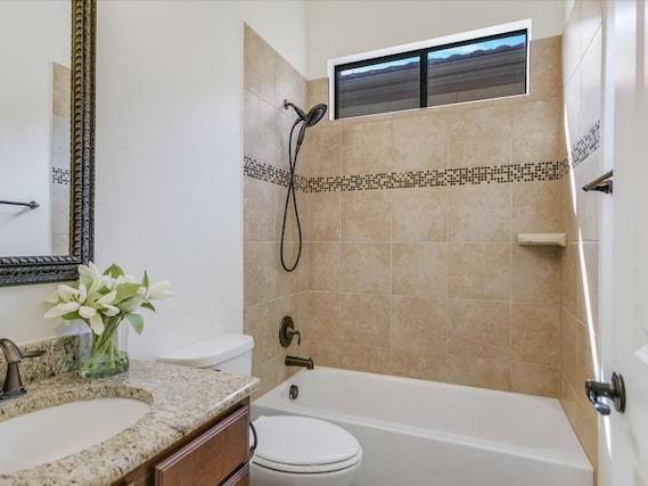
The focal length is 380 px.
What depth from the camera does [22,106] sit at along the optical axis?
0.97 meters

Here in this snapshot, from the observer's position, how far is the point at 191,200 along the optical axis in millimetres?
1559

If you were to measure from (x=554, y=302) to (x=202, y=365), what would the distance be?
1.87 metres

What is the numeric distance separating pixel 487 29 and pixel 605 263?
62.4 inches

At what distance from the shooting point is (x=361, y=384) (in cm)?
244

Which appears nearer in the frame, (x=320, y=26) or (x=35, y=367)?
(x=35, y=367)

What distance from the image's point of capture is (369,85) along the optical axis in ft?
8.67

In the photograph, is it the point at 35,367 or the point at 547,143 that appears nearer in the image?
the point at 35,367

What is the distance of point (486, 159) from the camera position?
224 centimetres

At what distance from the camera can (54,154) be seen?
3.41ft

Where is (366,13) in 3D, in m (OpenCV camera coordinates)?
(0.27, -1.48, 2.46)

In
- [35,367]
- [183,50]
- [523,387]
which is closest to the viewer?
[35,367]

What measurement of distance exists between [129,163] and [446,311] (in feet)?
6.21

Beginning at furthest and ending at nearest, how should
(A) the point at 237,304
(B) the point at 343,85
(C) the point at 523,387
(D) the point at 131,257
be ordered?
(B) the point at 343,85
(C) the point at 523,387
(A) the point at 237,304
(D) the point at 131,257

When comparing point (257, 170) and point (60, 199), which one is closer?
point (60, 199)

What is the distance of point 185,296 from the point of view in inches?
59.8

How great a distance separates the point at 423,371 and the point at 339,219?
3.61ft

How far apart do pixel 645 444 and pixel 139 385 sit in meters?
1.05

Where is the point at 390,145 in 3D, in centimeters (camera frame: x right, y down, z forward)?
(42, -63, 244)

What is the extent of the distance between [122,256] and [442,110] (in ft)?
6.40

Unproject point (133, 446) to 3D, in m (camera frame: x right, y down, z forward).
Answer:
(-0.34, 0.37, 0.67)

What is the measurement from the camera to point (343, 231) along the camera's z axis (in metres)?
2.55

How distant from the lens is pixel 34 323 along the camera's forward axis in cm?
99
